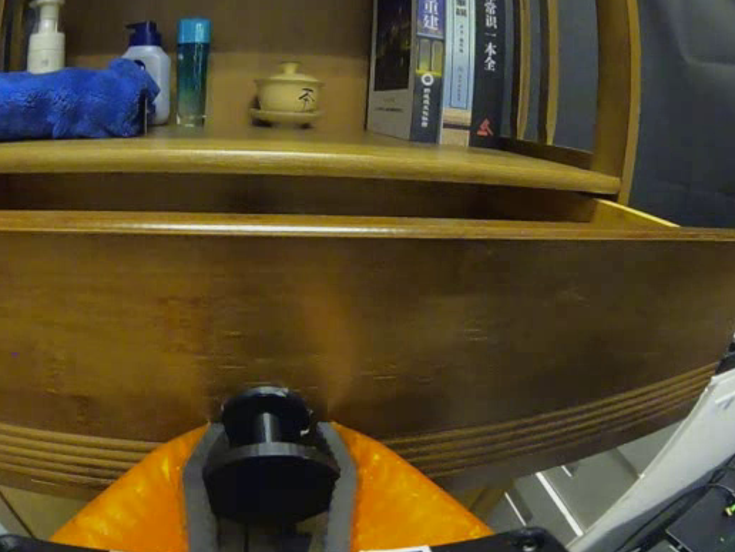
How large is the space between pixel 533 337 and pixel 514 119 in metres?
0.351

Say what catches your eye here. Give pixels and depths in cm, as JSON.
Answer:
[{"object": "small lidded teacup", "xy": [288, 94], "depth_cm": 47.6}, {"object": "folded blue towel", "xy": [43, 103], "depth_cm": 23.7}, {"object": "wooden countertop", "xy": [259, 159], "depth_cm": 23.5}, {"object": "white pump bottle", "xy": [44, 34], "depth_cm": 35.4}, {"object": "wooden drawer", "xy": [231, 327], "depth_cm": 13.1}, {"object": "teal bottle", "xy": [194, 70], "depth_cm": 45.0}]

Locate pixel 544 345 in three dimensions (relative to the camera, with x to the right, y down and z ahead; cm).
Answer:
(7.0, 3.2, 16.8)

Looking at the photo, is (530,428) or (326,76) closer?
(530,428)

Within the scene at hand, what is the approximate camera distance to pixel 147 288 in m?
0.120

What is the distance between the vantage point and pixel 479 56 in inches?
16.53

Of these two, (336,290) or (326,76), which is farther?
(326,76)

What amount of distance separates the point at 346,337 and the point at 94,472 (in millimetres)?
117

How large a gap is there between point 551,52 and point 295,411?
0.404 meters

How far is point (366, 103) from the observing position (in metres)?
0.584

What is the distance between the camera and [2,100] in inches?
8.71

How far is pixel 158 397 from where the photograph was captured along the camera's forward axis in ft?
0.447

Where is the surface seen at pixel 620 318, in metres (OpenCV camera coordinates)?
(0.111, 0.024, 0.176)

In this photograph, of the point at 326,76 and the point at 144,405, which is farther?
the point at 326,76

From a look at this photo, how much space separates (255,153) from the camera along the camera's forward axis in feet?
0.768

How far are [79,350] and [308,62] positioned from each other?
547mm

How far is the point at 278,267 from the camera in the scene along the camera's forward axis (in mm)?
127

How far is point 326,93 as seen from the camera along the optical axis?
56.6 centimetres
